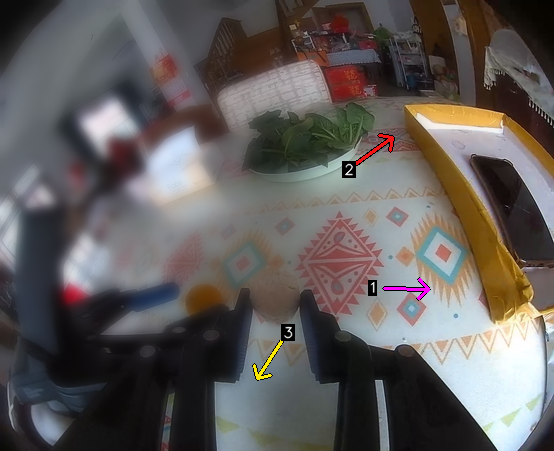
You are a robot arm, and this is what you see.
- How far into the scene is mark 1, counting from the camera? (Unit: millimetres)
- Around 124 mm
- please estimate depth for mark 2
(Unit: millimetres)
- Around 262 mm
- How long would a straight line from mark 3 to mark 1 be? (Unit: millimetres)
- Around 143 mm
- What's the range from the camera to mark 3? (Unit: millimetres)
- Around 132 mm
